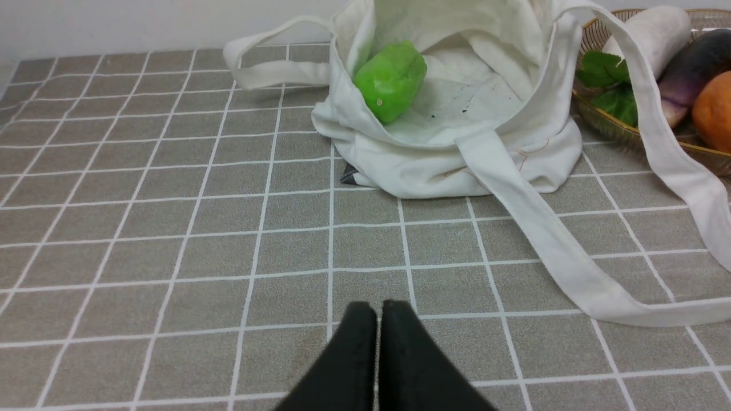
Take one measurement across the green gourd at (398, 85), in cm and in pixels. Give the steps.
Real size ≈ 4.3 cm
Edge pixels: (374, 56), (412, 103)
Size in pixels = √((412 − 374)² + (103 − 56)²) = 60 px
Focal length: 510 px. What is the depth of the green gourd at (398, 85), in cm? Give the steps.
Distance from the camera = focal length × real size ÷ size in pixels = 510 × 4.3 ÷ 60 = 36.5 cm
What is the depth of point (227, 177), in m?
0.362
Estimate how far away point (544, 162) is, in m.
0.340
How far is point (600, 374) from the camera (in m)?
0.247
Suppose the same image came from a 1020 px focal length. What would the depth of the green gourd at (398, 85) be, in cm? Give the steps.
Distance from the camera = focal length × real size ÷ size in pixels = 1020 × 4.3 ÷ 60 = 73.1 cm
